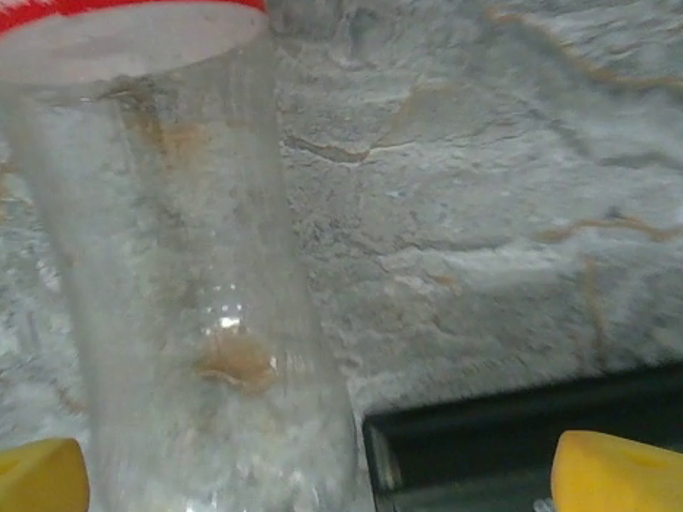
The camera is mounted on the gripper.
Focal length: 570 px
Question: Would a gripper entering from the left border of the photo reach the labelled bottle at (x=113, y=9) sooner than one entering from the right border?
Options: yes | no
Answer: yes

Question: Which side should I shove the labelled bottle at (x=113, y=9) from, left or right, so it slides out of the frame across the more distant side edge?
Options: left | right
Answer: left

